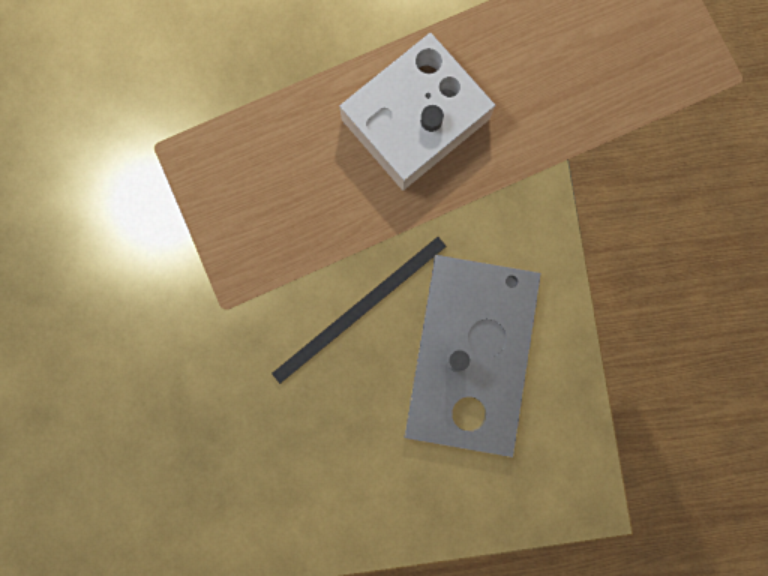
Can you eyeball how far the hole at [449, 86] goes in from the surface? Approx. 35 mm
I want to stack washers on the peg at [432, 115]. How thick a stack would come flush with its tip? Approx. 17 mm
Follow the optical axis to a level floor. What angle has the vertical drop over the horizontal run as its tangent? Approx. 83°
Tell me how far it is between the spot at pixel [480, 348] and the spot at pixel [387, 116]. Approx. 265 mm
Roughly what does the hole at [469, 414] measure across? Approx. 36 mm
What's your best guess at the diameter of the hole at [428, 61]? Approx. 29 mm
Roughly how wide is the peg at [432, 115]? Approx. 23 mm
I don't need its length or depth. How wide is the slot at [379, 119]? Approx. 17 mm
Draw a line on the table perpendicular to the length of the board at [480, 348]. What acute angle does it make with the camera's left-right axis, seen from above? Approx. 10°
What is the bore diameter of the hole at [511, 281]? Approx. 14 mm
